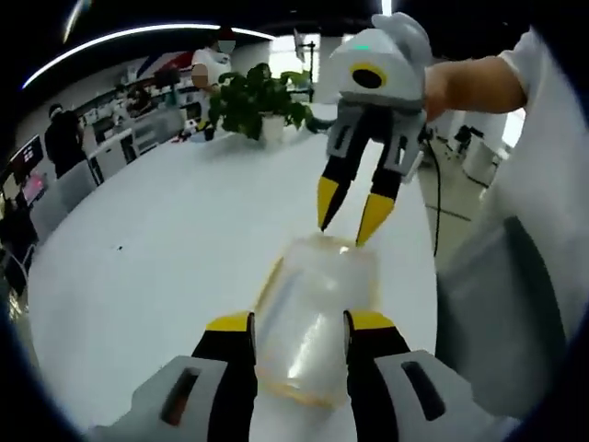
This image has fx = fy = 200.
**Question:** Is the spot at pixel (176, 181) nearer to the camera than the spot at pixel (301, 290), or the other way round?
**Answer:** spot at pixel (301, 290)

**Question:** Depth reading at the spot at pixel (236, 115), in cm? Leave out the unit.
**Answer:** 54.5

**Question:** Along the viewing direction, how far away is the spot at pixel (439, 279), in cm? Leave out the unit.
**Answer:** 26.6

